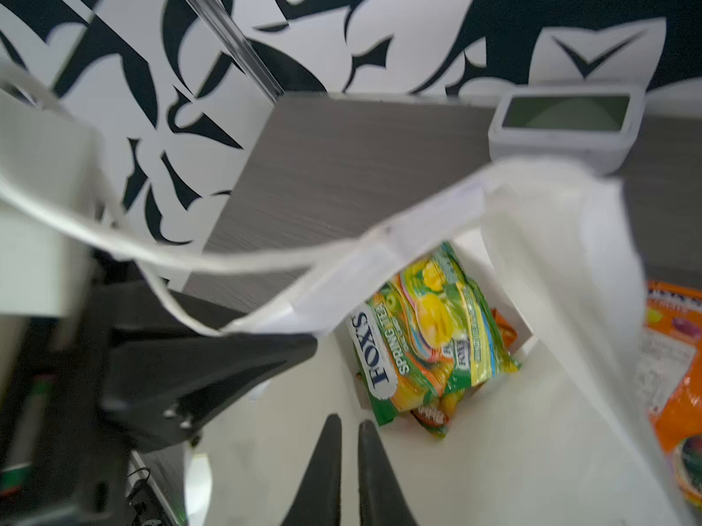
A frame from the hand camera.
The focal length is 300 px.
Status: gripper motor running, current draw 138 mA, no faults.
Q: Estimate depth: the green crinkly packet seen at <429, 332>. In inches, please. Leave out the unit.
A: 12.2
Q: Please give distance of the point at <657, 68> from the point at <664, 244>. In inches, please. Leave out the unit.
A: 7.3
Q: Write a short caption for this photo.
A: A black gripper by the handle of an open white bag with a green and yellow packet inside.
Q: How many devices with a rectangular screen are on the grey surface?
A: one
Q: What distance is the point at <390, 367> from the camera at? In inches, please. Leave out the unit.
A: 12.7
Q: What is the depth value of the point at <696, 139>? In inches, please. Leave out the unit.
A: 11.9
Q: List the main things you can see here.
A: white bag, snack or sweet packets, white device with a screen, black gripper
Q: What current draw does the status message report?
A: 138 mA
